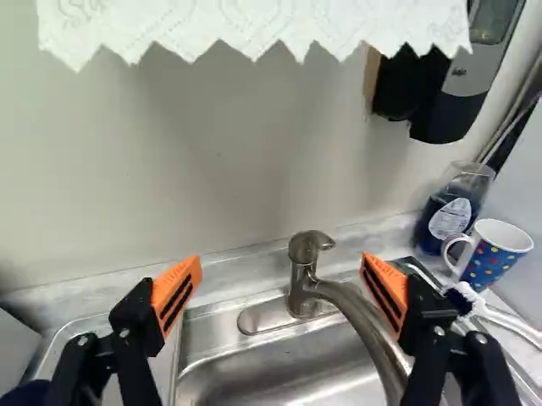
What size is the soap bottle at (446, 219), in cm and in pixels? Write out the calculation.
Physical size ≈ 21.4 cm
Opposite edges: (430, 253), (475, 163)
Size in pixels = √((475 − 430)² + (253 − 163)²) = 101 px
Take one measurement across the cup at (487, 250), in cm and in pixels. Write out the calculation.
Physical size ≈ 8.9 cm
Opposite edges: (471, 232), (506, 271)
Size in pixels = √((506 − 471)² + (271 − 232)²) = 52 px
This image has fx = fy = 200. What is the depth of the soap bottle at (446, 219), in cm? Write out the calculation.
Depth = focal length × physical size ÷ size in pixels = 200 × 21.4 ÷ 101 = 42.4 cm
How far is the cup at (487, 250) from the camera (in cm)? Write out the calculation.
Depth = focal length × physical size ÷ size in pixels = 200 × 8.9 ÷ 52 = 34.2 cm
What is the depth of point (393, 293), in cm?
12.7
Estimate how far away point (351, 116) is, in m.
0.322
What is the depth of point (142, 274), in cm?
38.9
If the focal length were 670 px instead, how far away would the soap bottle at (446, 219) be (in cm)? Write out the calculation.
Depth = focal length × physical size ÷ size in pixels = 670 × 21.4 ÷ 101 = 142.0 cm
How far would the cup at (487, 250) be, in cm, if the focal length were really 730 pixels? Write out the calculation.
Depth = focal length × physical size ÷ size in pixels = 730 × 8.9 ÷ 52 = 124.9 cm
